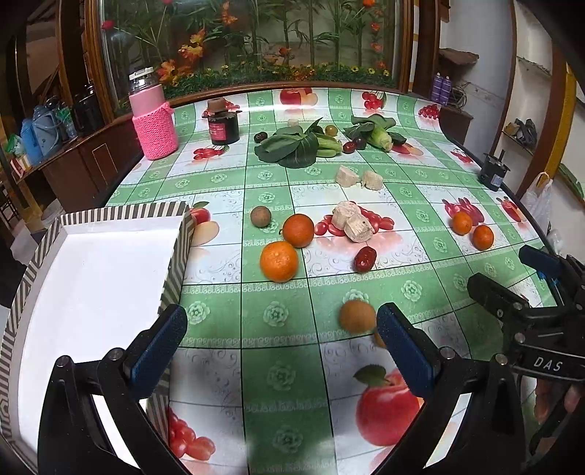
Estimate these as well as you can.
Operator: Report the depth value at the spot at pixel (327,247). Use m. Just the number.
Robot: 0.219
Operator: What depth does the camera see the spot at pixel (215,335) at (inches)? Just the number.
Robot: 6.3
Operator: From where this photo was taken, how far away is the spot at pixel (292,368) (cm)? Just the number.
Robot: 14.2
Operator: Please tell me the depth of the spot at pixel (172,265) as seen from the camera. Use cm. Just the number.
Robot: 16.4
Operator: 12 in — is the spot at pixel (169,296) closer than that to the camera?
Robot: Yep.
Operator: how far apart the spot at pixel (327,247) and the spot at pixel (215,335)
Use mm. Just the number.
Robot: 131
